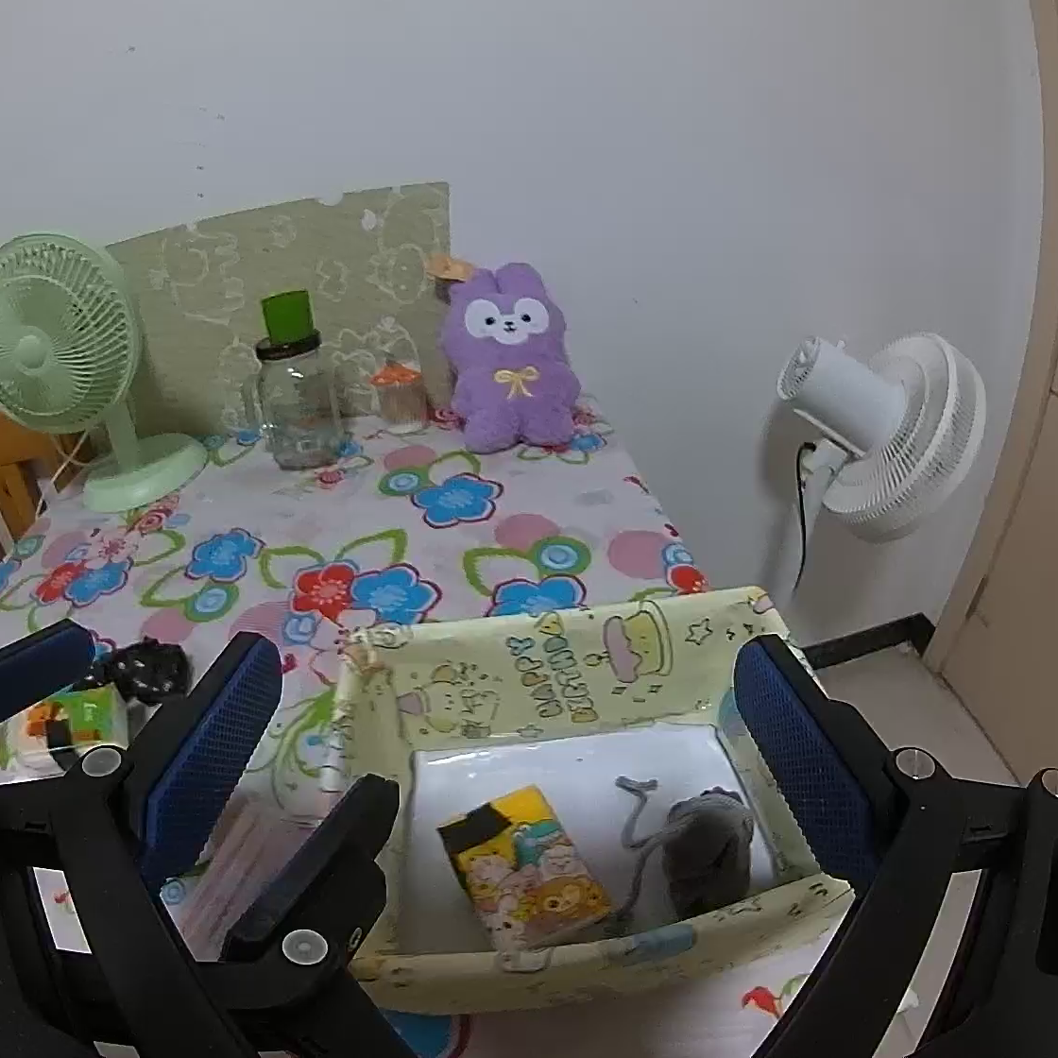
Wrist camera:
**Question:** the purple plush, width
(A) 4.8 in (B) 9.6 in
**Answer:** A

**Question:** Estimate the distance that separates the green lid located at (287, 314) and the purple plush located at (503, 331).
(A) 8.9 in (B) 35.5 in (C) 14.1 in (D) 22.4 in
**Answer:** A

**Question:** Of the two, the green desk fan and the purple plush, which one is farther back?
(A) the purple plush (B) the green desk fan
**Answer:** A

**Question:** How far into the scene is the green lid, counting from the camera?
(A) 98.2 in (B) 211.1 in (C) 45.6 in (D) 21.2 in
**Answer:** D

